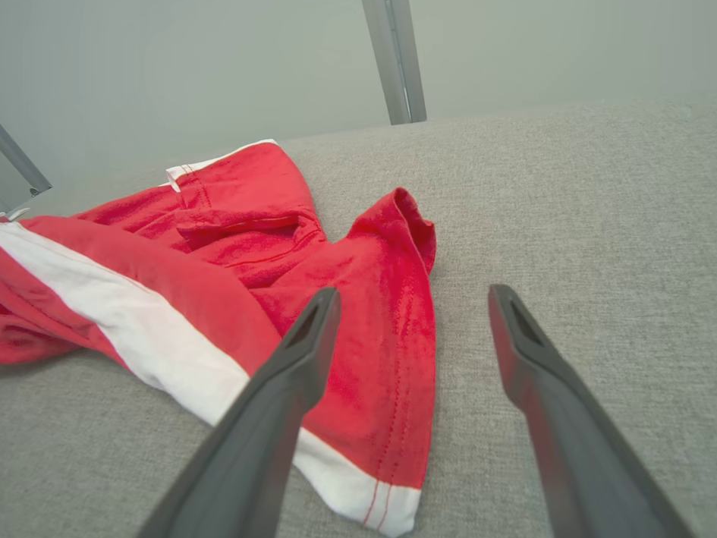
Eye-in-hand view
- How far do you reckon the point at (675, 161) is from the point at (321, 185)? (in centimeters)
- approximately 25.2 cm
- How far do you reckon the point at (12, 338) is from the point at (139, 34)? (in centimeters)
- approximately 72.1 cm
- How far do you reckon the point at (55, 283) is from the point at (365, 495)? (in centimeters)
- approximately 20.1 cm
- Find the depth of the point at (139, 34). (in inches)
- approximately 28.6 in
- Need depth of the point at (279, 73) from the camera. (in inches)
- approximately 27.9 in
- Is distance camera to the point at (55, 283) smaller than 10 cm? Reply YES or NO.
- NO
